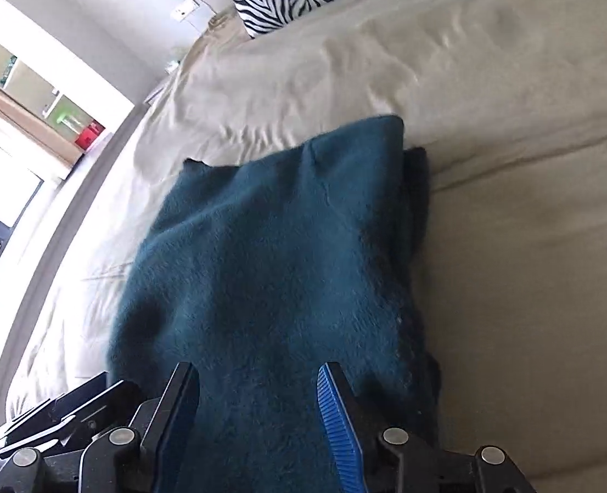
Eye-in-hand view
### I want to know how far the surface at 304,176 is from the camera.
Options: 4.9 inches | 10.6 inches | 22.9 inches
10.6 inches

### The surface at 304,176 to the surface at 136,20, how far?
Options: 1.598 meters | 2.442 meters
2.442 meters

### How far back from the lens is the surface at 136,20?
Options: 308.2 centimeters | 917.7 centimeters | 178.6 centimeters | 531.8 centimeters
178.6 centimeters

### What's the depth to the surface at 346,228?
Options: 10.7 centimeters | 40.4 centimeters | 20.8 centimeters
20.8 centimeters

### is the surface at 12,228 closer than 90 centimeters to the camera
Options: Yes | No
No

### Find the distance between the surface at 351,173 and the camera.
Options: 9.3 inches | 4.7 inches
9.3 inches

